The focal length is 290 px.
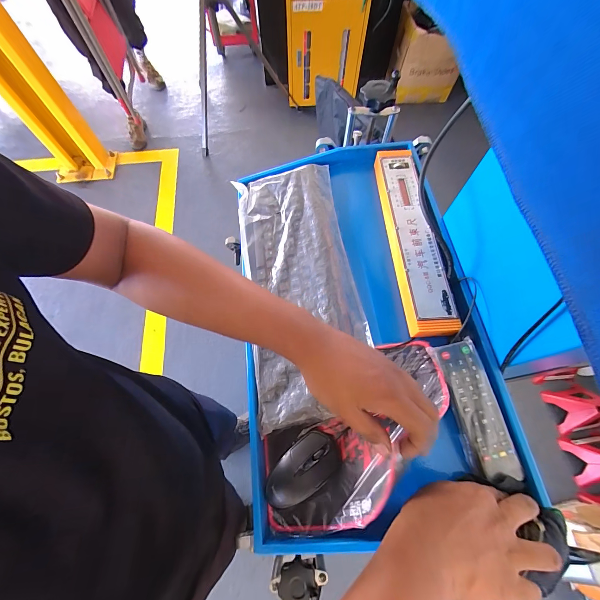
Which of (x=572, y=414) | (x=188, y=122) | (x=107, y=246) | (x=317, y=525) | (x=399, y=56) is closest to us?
(x=107, y=246)

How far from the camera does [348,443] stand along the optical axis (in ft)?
1.282

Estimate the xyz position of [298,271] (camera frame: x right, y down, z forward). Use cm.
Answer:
(-0.3, -4.6, 47.8)

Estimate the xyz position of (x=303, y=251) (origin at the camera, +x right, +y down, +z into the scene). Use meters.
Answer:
(0.006, -0.080, 0.483)

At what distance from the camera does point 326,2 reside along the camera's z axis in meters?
1.482

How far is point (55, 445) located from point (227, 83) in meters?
2.803

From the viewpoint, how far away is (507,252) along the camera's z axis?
495mm

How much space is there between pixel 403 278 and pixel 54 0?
2.081 m

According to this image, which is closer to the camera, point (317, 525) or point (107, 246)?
point (107, 246)

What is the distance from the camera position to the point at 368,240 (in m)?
0.717

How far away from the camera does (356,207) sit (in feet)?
2.207

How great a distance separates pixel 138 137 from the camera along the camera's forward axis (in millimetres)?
1937

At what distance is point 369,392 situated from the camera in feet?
0.843

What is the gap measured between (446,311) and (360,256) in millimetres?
374

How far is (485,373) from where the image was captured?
14.96 inches

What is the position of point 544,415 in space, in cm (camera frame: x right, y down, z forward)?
(110.6, 52.3, 132.4)

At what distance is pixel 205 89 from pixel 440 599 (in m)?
2.669

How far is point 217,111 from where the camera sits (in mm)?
2127

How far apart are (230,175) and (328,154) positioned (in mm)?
1498

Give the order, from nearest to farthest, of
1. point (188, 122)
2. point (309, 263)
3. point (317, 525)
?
point (317, 525) < point (309, 263) < point (188, 122)

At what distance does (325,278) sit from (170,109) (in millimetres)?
2415

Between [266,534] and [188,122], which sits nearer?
[266,534]

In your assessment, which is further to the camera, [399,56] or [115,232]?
[399,56]
